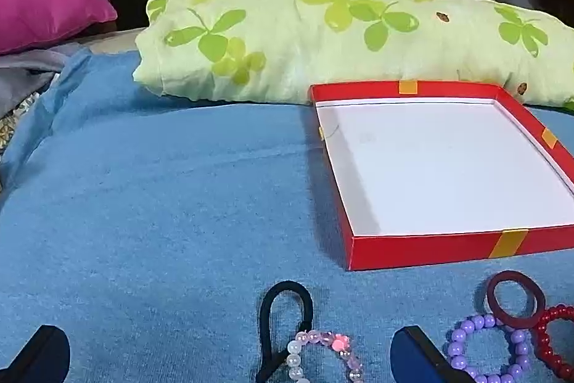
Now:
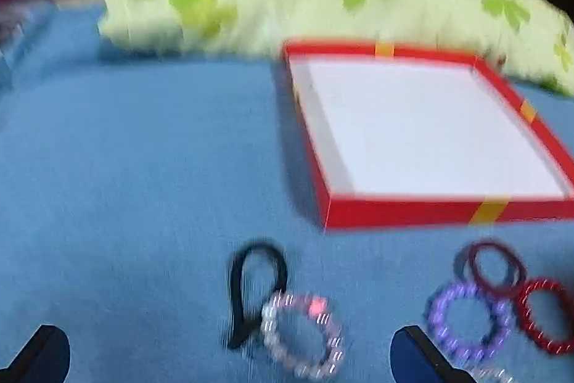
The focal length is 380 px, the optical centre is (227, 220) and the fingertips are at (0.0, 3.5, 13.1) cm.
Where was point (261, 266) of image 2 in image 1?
[288, 306]
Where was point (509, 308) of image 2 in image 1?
[528, 337]
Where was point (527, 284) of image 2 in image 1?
[546, 312]
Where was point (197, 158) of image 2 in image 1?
[229, 202]
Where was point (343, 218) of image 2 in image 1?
[366, 255]
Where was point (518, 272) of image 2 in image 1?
[538, 301]
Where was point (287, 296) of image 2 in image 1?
[312, 333]
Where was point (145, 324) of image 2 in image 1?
[178, 359]
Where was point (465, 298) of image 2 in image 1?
[484, 330]
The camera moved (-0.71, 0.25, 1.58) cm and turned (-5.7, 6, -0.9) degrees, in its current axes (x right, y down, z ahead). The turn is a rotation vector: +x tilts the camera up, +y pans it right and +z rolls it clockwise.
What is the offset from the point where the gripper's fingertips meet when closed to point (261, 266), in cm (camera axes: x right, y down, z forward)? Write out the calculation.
Same point in image 1: (288, 306)
Lens distortion: too large to triangulate
Depth by eye ≈ 23.2 cm
Right of the camera = (x − centre x) × depth / focal length = (261 − 227) × 23.2 / 380 = 2.1 cm
Down from the camera = (y − centre y) × depth / focal length = (266 − 220) × 23.2 / 380 = 2.8 cm
From the fingertips = (right, down, depth) − fingertips = (2.1, 2.8, 23.2) − (0.0, 3.5, 13.1) = (2.1, -0.7, 10.1) cm
Between the fingers? no
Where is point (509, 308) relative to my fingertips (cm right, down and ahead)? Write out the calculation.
Same point in image 1: (528, 337)
Lens distortion: too large to triangulate
Depth by eye ≈ 18.9 cm
Right of the camera ≈ 18.1 cm
Down from the camera ≈ 5.6 cm
From the fingertips = (right, down, depth) − fingertips = (18.1, 5.6, 18.9) − (0.0, 3.5, 13.1) = (18.1, 2.1, 5.8) cm
Between the fingers? no
